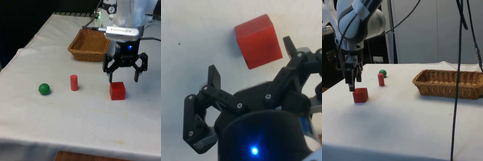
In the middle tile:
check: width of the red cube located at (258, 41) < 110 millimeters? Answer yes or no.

yes

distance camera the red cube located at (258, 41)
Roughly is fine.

Roughly 0.26 meters.

